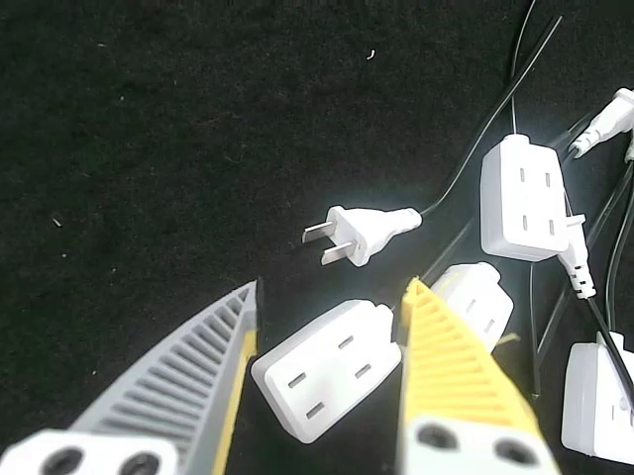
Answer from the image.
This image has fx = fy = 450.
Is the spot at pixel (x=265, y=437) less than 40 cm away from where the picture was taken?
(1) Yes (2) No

1

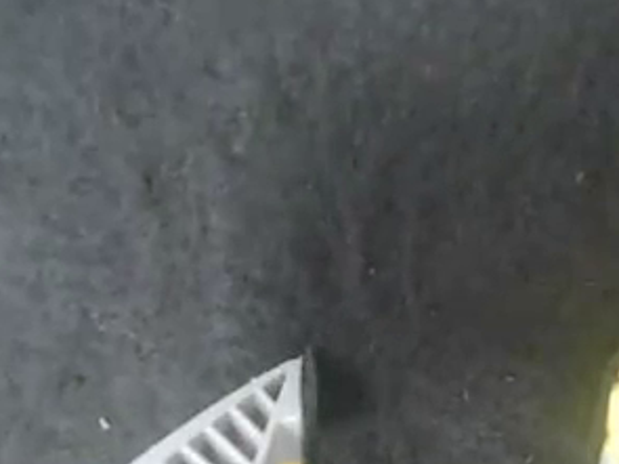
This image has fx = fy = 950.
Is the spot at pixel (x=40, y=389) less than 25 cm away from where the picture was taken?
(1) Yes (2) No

1

